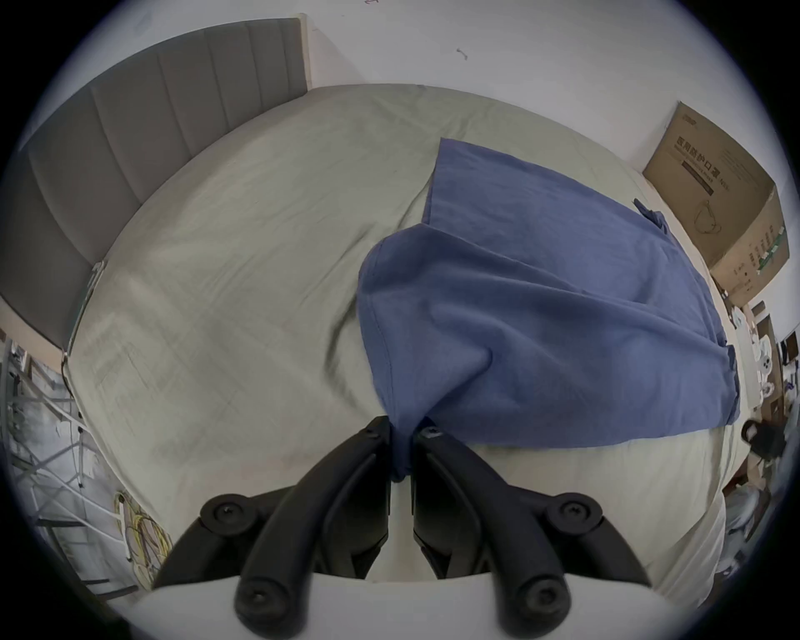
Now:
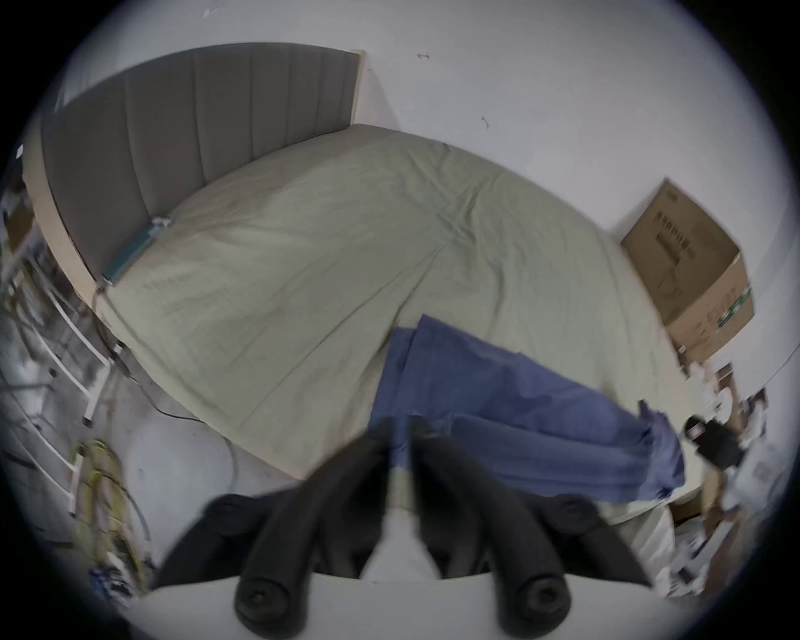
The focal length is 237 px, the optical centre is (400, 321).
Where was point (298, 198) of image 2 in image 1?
[220, 185]
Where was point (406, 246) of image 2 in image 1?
[357, 207]
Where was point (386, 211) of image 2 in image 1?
[331, 165]
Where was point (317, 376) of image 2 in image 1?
[219, 475]
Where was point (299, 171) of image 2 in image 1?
[232, 153]
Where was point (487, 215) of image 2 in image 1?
[486, 146]
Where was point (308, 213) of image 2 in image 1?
[224, 201]
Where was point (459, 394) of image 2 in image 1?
hidden
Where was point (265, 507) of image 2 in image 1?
on the gripper
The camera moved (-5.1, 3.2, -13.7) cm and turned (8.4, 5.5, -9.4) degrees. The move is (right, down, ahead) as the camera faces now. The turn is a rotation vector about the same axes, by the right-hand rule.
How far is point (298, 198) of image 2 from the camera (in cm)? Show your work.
In image 1: (220, 185)
Lens distortion: too large to triangulate
Depth by eye ≈ 36.6 cm
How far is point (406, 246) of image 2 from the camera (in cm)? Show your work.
In image 1: (357, 207)
Lens distortion: too large to triangulate
Depth by eye ≈ 33.8 cm
